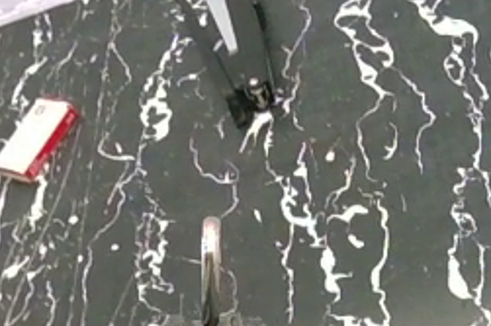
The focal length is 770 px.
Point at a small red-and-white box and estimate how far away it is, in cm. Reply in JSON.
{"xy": [28, 149], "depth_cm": 59.3}
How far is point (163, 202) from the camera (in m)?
0.52
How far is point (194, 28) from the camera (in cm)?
57.9
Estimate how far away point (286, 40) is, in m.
0.56
